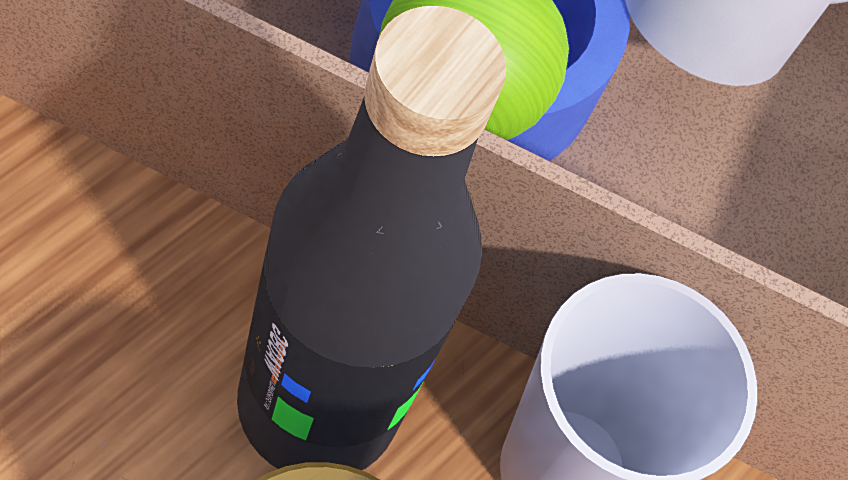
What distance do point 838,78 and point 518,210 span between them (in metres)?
0.229

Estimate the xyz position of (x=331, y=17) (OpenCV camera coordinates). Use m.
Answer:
(-0.038, -0.091, 0.606)

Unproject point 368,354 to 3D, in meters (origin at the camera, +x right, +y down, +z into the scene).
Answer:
(-0.016, 0.032, 0.413)

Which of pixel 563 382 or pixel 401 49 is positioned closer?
pixel 401 49

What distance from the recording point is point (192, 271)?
0.550 metres

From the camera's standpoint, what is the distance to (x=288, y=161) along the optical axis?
0.515 metres

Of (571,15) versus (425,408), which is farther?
(571,15)

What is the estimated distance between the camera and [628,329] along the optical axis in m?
0.494

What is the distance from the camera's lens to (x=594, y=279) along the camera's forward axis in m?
0.493

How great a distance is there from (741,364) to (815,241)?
0.156 metres

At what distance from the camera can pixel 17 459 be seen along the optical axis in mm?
508

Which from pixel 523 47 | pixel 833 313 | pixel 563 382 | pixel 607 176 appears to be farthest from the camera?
pixel 607 176

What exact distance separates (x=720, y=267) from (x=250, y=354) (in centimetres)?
15.2

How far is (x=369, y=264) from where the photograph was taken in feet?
1.256

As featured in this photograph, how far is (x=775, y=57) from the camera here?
56.0cm

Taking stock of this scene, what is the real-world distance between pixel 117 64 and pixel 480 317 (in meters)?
0.161

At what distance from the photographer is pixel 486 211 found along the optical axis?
19.13 inches
